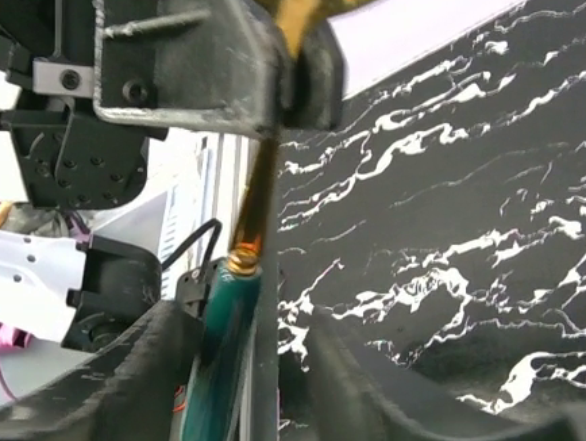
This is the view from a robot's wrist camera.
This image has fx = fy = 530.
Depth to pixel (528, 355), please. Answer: Maybe 32.2 cm.
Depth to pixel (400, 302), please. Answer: Maybe 39.1 cm.
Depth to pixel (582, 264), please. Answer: Maybe 33.2 cm.
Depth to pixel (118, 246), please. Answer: Maybe 39.7 cm.
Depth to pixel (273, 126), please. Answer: Maybe 9.0 cm.
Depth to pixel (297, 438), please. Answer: Maybe 9.8 cm.
